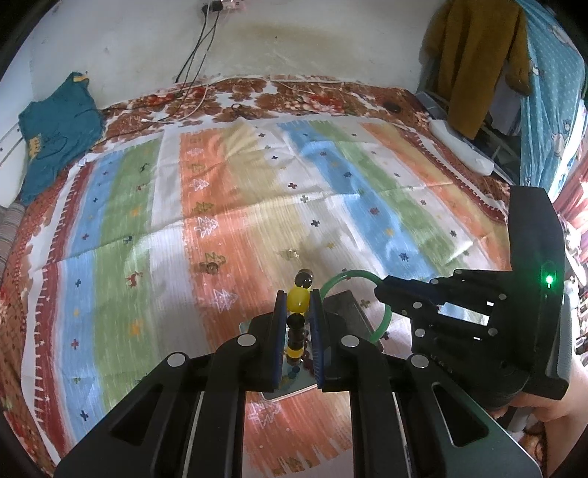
The distance separating the tray located at (x=342, y=306) and the striped cloth located at (x=257, y=184) is roughly 31 cm.
The vector from the point at (x=303, y=65) to the point at (x=342, y=61) has a length of 21 cm.
The estimated depth of the tray located at (x=342, y=306) from the camera is 27 cm.
The distance from the camera to the striped cloth located at (x=257, y=184) comes out to 47 cm.
